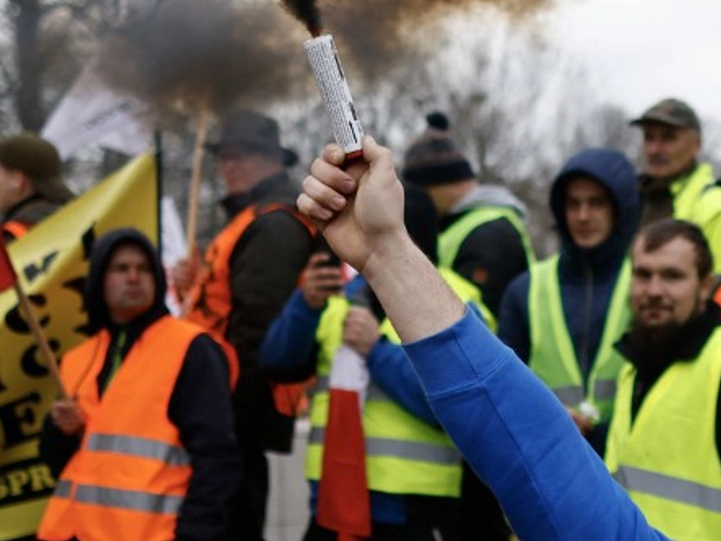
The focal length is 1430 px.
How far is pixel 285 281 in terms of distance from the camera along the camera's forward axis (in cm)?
611

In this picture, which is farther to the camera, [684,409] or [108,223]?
[108,223]

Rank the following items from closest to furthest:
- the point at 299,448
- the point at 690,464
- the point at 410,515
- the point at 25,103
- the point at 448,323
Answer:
the point at 448,323 < the point at 690,464 < the point at 410,515 < the point at 25,103 < the point at 299,448

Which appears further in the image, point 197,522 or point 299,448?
point 299,448

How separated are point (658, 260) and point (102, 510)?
224 centimetres

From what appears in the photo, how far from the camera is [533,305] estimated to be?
212 inches

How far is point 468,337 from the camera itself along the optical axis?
2.06 m

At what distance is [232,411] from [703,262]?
192cm

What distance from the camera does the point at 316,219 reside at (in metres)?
2.21

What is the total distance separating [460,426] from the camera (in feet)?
6.74

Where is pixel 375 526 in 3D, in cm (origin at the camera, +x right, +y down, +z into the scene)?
(5, 93, 519)

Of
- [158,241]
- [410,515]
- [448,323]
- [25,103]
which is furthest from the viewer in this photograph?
[25,103]

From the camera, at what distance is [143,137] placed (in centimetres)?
730

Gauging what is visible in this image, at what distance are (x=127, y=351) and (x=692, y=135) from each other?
2.71 metres

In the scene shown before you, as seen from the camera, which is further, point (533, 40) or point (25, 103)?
point (25, 103)

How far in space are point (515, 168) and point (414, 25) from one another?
1150 inches

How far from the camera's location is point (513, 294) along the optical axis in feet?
18.0

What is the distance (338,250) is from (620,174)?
3.30 m

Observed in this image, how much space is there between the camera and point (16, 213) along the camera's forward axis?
22.4ft

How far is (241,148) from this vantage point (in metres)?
6.49

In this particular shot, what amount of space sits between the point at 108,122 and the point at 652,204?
8.99 ft

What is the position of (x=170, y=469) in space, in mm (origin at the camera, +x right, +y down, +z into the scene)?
(-698, 730, 5298)

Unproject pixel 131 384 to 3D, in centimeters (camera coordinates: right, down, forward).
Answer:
(-85, 42, 537)
